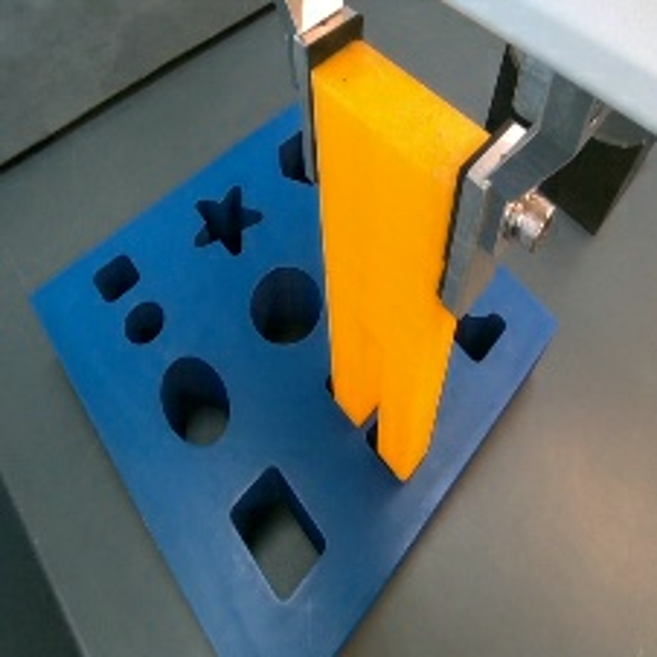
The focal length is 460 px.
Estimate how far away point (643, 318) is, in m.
0.340
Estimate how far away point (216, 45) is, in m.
0.454
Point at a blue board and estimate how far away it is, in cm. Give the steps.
Location: (207, 309)
Edge pixels: (84, 256), (428, 518)
Size in pixels = √((428 − 84)² + (518 − 256)²) = 432 px
Physical size ≈ 23.1 cm
Distance from the camera = focal length × physical size ÷ size in pixels = 460 × 23.1 ÷ 432 = 24.6 cm
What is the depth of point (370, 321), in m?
0.168
